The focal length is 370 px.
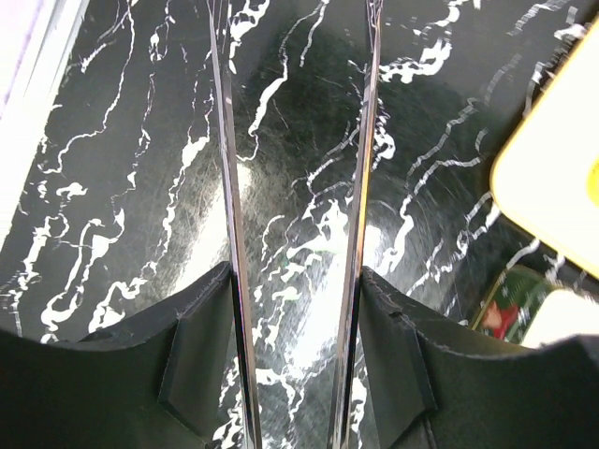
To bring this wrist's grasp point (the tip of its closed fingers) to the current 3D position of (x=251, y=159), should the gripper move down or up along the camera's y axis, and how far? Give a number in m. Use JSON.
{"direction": "up", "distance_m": 0.072}

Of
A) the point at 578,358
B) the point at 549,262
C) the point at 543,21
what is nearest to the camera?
the point at 578,358

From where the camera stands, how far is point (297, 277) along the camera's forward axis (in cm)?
29.8

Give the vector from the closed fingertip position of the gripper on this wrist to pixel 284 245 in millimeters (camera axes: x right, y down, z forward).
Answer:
(-12, -5, 144)

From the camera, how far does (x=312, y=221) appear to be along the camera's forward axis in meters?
0.29

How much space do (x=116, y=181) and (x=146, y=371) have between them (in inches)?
10.21

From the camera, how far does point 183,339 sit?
3.24 inches

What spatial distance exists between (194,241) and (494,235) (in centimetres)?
24.1

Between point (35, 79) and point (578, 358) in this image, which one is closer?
point (578, 358)

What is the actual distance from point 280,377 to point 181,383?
9.83 inches

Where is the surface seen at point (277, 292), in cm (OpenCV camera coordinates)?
(-1.9, 5.3, 30.0)

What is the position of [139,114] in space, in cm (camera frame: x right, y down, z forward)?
(-12.3, -8.7, 27.7)

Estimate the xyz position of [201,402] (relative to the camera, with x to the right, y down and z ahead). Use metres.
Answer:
(-0.027, 0.047, 0.098)

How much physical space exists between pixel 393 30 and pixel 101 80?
222 mm

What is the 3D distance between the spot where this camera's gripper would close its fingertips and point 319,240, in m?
0.14

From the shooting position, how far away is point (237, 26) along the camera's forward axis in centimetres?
26.8

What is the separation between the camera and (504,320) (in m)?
0.27

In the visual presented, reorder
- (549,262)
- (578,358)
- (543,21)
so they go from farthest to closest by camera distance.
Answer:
(549,262), (543,21), (578,358)

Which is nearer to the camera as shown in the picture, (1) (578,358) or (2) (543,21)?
(1) (578,358)

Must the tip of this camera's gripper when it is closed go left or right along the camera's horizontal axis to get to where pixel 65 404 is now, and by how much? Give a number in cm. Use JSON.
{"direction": "left", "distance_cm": 2.9}

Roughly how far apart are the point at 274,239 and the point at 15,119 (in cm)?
22.0

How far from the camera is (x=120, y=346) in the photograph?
0.207ft

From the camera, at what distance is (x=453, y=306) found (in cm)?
30.1

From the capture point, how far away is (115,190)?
0.940ft

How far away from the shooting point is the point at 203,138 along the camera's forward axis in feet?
0.92

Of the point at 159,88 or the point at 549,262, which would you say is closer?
the point at 159,88

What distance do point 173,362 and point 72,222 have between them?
10.53 inches
